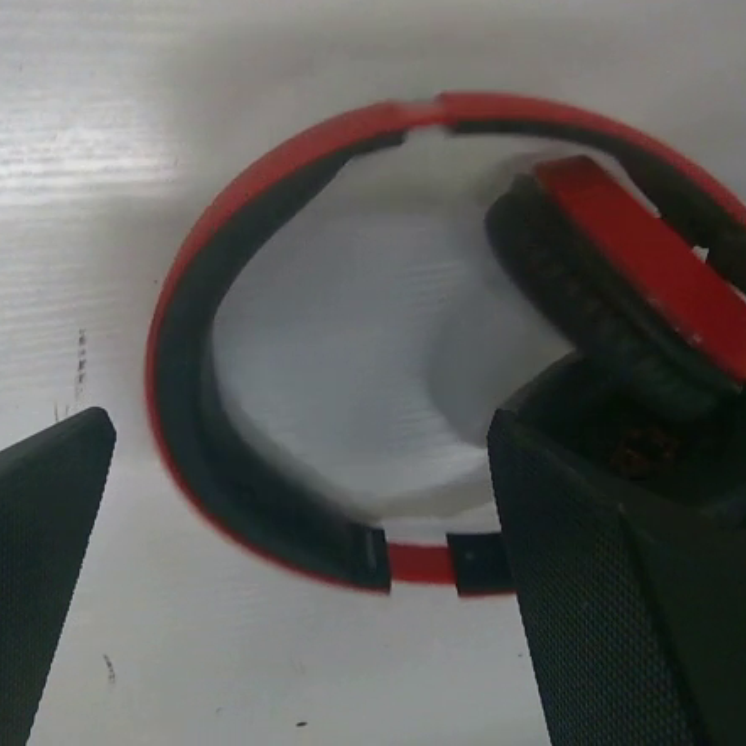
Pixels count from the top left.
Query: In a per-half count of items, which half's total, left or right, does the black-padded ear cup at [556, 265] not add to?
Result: Left.
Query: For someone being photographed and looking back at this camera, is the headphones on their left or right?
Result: Left.
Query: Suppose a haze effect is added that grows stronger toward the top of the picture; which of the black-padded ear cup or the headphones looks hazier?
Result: The black-padded ear cup.
